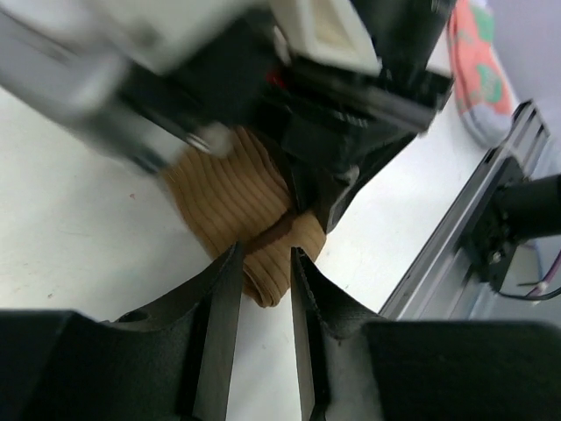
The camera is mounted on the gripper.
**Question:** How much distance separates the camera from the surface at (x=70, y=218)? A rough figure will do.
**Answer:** 15 centimetres.

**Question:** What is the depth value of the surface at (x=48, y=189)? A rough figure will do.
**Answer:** 15 centimetres.

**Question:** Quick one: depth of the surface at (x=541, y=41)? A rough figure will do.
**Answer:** 51 centimetres.

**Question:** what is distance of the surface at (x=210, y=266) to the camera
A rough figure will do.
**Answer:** 12 centimetres.

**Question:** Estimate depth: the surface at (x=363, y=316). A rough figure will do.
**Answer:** 8 centimetres.

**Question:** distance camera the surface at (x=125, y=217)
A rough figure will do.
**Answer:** 16 centimetres.

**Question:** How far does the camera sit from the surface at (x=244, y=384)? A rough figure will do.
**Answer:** 18 centimetres.

